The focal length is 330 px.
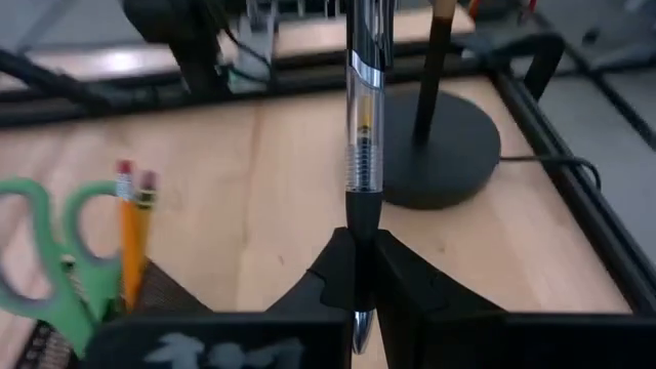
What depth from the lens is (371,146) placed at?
9.8 cm

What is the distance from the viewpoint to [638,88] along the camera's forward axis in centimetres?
152.8

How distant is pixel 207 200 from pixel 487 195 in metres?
0.275

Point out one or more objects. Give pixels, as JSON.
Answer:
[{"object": "clear-barrelled pen", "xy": [364, 134]}]

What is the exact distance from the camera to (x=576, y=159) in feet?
0.981

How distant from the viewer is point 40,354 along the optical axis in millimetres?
259

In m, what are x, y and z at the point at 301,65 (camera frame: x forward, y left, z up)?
(0.438, 0.037, 0.159)

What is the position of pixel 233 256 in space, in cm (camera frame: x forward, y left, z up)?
(29.8, 8.7, -6.4)

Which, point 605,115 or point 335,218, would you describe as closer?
point 335,218

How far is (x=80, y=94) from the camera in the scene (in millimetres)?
399

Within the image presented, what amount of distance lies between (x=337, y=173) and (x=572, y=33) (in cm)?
214.8

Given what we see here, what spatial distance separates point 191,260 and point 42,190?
0.149 m

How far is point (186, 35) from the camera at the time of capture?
0.349 meters

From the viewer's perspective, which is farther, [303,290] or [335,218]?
[335,218]

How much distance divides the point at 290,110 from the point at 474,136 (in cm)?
21.4

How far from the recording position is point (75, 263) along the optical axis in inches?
6.77

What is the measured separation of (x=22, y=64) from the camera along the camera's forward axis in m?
0.369

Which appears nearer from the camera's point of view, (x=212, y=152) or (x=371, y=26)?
(x=371, y=26)
